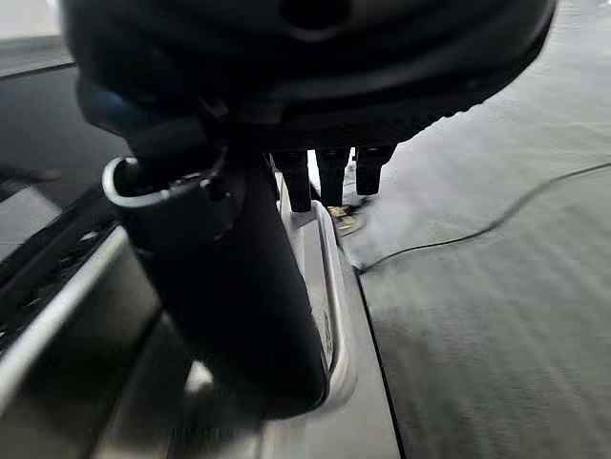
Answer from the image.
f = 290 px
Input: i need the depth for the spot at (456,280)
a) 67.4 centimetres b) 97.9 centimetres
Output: a)
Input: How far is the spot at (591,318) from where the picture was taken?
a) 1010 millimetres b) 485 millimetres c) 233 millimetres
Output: b)
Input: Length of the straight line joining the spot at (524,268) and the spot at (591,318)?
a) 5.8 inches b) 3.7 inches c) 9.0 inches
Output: a)
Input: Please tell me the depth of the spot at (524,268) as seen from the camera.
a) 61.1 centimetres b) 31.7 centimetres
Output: a)
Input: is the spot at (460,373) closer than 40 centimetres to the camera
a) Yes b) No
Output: b)
